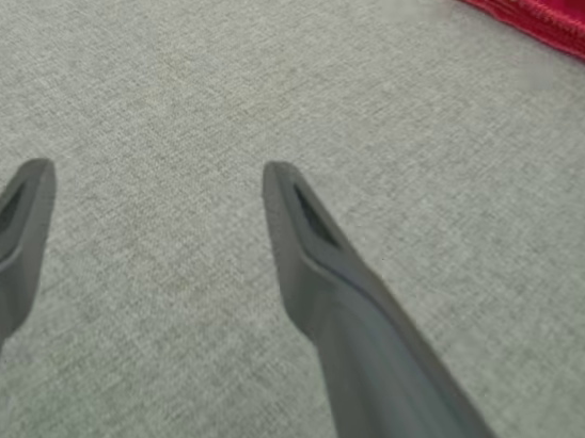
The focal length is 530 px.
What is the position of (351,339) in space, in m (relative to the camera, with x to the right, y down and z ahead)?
(0.007, 0.016, 0.077)

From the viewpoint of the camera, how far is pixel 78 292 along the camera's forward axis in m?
0.118

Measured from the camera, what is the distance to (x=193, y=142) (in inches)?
6.22

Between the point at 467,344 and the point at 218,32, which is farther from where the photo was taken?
the point at 218,32

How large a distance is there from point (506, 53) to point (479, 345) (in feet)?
0.454

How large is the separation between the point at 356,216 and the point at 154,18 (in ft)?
0.384

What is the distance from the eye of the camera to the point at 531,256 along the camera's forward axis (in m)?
0.163

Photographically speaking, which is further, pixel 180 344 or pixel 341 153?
pixel 341 153

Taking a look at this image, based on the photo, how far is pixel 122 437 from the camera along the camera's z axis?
4.07 inches

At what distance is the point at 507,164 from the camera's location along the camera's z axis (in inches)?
7.29

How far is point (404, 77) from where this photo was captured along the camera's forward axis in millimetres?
204

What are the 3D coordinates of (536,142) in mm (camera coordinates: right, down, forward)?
(78, -27, 196)

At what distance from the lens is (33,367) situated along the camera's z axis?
0.105 meters

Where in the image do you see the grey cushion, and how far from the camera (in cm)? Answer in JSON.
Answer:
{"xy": [144, 49], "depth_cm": 18.4}

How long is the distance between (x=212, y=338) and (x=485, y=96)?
140 mm

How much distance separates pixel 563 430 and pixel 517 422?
1.0 centimetres

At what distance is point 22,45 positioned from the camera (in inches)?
6.82

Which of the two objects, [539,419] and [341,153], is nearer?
[539,419]
